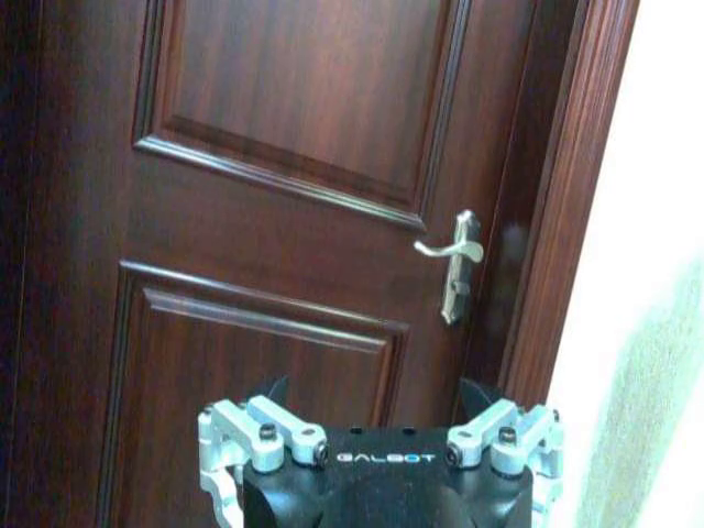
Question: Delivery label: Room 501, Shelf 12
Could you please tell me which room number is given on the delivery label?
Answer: Room 501

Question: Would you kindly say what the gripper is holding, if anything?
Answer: It isn't holding anything.

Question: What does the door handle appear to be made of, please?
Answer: The door handle seems to be made of metal.

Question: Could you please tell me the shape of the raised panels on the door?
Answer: Rectangular

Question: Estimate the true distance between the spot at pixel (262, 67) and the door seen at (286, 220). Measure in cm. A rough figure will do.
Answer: Straight line: 17cm.

